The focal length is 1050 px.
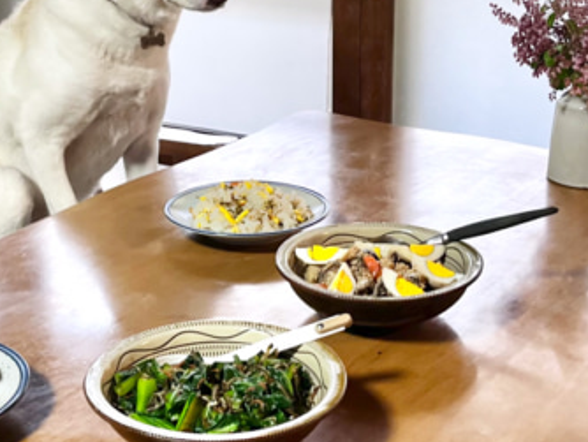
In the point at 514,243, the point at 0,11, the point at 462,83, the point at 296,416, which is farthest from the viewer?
the point at 0,11

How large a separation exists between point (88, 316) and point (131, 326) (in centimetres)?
6

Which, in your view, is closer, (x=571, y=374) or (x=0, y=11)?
(x=571, y=374)

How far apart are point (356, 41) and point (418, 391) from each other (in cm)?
166

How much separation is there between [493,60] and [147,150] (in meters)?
0.85

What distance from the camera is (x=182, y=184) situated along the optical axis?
1.72m

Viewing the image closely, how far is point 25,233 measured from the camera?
150 centimetres

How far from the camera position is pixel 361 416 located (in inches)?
39.9

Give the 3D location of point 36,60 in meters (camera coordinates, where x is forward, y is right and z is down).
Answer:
(2.03, -0.49, -0.31)

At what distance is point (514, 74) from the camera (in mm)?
2459

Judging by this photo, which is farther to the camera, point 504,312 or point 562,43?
point 562,43

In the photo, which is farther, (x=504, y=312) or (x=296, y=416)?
(x=504, y=312)

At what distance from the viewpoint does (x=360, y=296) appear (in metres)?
1.14

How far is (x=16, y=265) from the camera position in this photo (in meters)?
1.38

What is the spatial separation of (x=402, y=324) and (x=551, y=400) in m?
0.20

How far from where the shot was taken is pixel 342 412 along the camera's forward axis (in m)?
1.02

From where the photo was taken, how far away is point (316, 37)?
8.91 feet

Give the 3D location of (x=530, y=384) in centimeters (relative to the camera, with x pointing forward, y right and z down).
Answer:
(107, 24, 17)

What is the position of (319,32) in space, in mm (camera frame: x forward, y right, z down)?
(2707, 66, -486)

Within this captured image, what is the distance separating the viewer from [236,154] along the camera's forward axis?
1884mm

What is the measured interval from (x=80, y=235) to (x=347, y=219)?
1.25 ft

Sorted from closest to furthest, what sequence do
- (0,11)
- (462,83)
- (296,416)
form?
(296,416)
(462,83)
(0,11)

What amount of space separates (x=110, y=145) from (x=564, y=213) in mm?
1000
